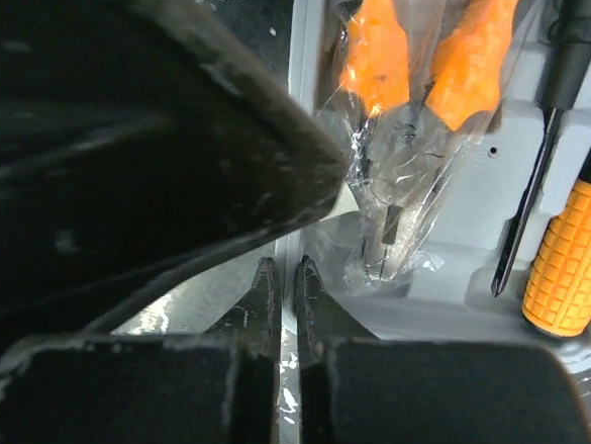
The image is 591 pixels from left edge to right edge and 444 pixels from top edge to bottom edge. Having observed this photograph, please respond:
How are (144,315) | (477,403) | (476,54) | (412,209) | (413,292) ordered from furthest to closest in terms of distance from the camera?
(144,315)
(413,292)
(412,209)
(476,54)
(477,403)

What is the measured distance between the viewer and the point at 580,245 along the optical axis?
12.2cm

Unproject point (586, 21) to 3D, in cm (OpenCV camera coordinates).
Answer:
(7.7, -5.3, 10.3)

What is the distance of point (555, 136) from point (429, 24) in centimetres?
5.1

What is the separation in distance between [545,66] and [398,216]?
6.0 centimetres

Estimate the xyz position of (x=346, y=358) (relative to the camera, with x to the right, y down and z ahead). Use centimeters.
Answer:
(0.4, 1.1, 3.3)

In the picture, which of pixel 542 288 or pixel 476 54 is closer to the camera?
pixel 476 54

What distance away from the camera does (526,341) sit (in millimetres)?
142

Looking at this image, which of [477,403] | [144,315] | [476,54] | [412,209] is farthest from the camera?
[144,315]

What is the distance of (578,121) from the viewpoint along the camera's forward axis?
0.113 m

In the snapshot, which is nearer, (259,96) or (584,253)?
(259,96)

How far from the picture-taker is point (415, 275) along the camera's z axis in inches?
5.61

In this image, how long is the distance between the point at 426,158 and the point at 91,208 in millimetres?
98

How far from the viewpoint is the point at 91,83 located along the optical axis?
3.2 centimetres

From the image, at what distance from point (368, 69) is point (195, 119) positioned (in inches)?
3.19

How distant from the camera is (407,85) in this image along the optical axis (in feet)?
0.357

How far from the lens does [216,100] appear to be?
0.039 m

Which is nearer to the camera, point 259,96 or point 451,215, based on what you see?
point 259,96

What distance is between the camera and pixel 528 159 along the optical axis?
11.9 centimetres

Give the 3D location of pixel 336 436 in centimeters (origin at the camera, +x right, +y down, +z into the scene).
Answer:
(0.3, 1.7, 3.0)

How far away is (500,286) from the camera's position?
0.140m

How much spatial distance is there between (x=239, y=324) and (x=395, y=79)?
3.01 inches

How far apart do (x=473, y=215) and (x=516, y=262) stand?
29 mm
